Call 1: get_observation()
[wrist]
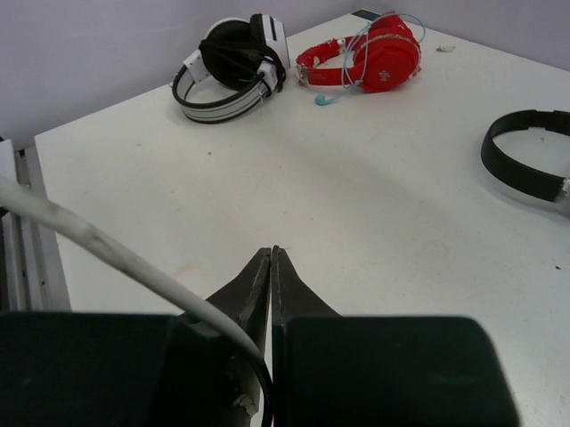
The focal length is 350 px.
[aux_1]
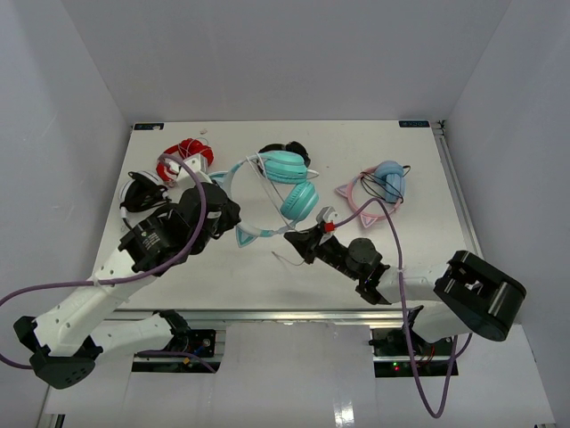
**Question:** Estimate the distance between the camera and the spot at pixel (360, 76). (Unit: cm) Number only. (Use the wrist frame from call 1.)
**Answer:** 48.8

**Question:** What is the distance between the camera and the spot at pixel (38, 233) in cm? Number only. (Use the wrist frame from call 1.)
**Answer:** 41.9

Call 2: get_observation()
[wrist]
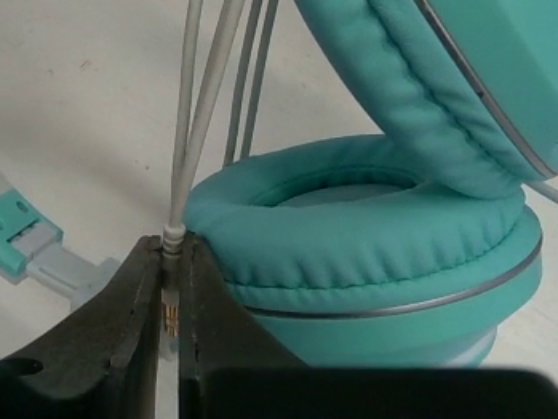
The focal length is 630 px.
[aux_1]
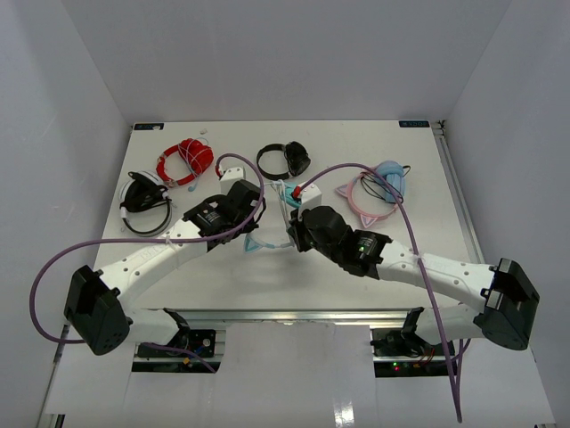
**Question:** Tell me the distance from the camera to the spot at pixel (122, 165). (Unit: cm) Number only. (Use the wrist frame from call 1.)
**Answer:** 47.5

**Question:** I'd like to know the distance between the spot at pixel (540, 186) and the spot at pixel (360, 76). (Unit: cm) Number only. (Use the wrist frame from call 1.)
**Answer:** 27.5

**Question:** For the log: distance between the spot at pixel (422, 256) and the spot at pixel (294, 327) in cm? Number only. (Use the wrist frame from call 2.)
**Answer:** 3.0

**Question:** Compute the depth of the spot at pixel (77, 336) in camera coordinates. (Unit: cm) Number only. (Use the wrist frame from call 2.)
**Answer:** 8.5

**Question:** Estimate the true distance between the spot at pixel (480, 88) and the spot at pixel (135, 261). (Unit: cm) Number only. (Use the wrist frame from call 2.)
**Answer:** 7.2

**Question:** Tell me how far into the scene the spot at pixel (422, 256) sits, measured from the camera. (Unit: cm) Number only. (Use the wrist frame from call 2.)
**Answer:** 13.4

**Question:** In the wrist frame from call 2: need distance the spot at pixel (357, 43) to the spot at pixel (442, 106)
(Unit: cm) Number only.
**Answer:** 2.0

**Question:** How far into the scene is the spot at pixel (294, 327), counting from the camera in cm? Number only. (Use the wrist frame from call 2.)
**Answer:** 13.5

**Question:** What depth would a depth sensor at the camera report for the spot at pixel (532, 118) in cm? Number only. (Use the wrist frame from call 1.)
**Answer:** 41.1

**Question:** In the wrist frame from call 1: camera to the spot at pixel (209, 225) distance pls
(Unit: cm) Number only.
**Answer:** 38.0

